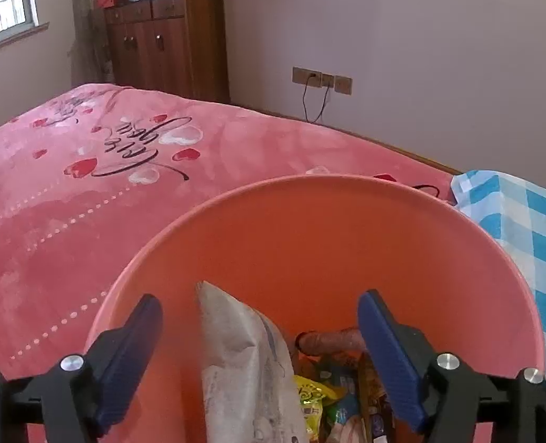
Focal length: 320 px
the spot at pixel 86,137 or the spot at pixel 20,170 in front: spot at pixel 20,170
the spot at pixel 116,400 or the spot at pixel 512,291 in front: spot at pixel 116,400
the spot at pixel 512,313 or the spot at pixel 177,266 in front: spot at pixel 512,313
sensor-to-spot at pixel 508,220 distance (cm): 35.6
